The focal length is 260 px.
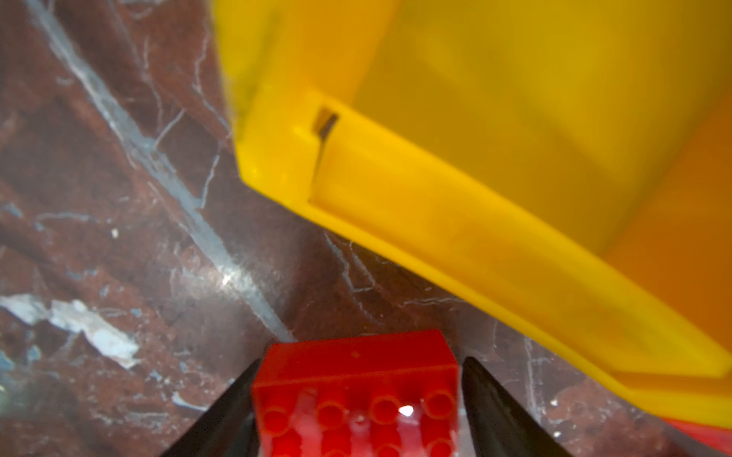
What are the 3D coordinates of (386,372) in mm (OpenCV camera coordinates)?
(6, 40, 75)

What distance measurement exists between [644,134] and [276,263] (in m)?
0.128

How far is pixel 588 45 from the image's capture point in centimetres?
7.8

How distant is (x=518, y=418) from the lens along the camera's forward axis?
65mm

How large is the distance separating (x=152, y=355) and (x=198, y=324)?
21 mm

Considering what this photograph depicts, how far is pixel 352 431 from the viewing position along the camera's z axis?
0.076 m

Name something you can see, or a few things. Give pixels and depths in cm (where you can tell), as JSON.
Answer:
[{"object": "red brick", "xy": [357, 399], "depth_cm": 7.5}, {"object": "end yellow container", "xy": [435, 221]}]

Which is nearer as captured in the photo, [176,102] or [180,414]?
[176,102]

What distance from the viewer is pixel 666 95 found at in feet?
0.268

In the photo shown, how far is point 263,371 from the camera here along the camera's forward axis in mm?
80

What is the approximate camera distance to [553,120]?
8.2 centimetres

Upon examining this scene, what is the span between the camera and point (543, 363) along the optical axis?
4.03 inches

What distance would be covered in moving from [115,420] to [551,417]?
0.575ft

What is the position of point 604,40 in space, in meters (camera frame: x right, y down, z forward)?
(0.073, -0.053, 0.078)

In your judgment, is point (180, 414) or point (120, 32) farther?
point (180, 414)

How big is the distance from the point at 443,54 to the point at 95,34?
101 millimetres

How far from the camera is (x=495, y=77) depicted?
79 millimetres
